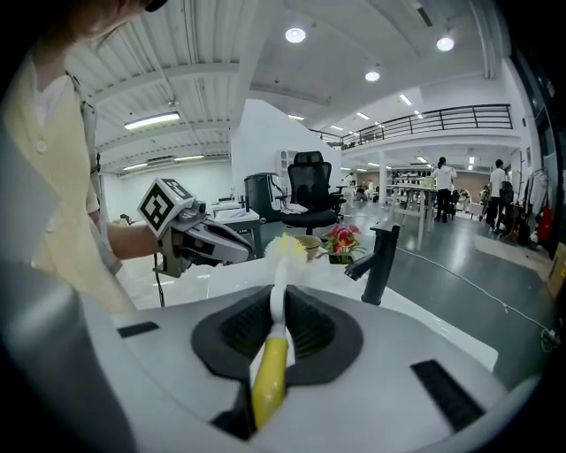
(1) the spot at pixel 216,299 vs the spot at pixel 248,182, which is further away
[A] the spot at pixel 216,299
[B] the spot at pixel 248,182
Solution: B
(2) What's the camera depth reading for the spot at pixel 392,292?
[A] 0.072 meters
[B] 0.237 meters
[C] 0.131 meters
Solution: B
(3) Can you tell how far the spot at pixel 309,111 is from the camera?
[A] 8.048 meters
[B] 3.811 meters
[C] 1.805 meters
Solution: B
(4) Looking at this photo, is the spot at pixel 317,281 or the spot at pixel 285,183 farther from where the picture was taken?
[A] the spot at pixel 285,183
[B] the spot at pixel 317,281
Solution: A
